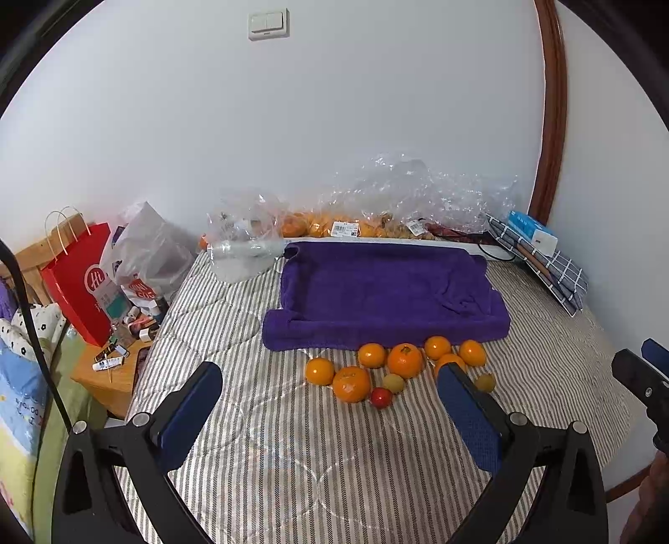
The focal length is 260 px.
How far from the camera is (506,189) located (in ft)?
1.845

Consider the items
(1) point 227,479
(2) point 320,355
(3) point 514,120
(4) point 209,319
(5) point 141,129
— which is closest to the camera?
(1) point 227,479

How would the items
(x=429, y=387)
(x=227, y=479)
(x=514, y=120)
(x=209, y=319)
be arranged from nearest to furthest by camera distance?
(x=227, y=479) < (x=429, y=387) < (x=209, y=319) < (x=514, y=120)

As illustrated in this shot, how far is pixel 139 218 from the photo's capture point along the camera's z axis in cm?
41.9

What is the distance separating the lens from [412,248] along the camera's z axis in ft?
1.546

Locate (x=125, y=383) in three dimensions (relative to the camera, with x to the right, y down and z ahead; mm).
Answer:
(-477, 217, 428)

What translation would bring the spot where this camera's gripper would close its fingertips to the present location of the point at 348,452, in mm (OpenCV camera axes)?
(18, 128, 91)

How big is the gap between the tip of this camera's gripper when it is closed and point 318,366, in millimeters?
157

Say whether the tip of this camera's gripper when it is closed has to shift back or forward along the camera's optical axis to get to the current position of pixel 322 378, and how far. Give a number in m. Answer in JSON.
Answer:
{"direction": "forward", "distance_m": 0.144}

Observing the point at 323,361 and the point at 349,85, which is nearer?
the point at 323,361

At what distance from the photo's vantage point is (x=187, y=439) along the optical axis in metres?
0.070

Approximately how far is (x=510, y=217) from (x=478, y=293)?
1.239 feet

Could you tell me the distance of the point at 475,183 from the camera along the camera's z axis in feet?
1.748

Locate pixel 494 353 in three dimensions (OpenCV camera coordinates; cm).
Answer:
(24.1, 9.3, 31.3)

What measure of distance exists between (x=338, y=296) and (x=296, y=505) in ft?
0.981

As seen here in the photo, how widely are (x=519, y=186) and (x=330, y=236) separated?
2.027 ft

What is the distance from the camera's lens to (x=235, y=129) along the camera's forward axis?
47.6 centimetres

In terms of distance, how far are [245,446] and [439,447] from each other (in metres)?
0.205

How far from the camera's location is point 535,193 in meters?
0.583

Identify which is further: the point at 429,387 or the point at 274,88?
the point at 274,88

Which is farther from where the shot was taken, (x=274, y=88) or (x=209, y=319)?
(x=274, y=88)

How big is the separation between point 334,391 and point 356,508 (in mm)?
133

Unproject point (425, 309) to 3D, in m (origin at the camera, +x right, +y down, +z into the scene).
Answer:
(0.147, 0.030, 0.379)

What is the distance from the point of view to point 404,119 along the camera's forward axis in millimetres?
486

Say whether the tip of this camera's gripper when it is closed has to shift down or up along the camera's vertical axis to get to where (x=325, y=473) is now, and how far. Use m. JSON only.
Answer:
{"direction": "down", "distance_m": 0.143}

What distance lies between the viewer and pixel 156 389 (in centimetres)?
26.2

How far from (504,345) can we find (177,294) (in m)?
0.560
